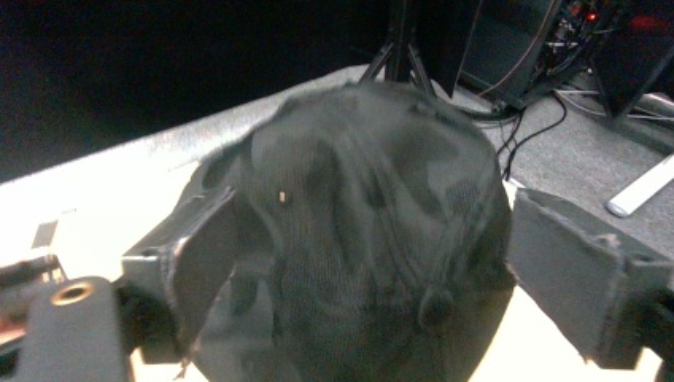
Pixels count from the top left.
Question: please estimate depth for pixel (65,120)
(Unit: cm)
Answer: 81

Question: Pixel (561,343) — depth? (Unit: cm)
Answer: 32

Question: What distance separates pixel (193,284) from the camera? (Unit: cm)
Answer: 7

Question: From the camera's viewpoint, is pixel (619,109) closer in than pixel (178,252)?
Answer: No.

Question: Distance of pixel (627,145) relative to pixel (619,109)? (Unit: cm)
Answer: 19

Question: distance camera pixel (627,145)
(Unit: cm)
Answer: 145

